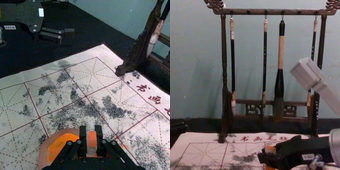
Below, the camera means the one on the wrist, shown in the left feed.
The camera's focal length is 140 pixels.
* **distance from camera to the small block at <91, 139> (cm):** 14.6
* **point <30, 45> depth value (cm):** 40.5
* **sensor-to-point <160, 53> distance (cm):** 38.4
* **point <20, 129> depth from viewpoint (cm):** 23.5
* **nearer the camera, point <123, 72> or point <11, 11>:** point <11, 11>
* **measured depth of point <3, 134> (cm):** 22.8
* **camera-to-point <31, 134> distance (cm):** 23.0
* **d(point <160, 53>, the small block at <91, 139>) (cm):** 34.4
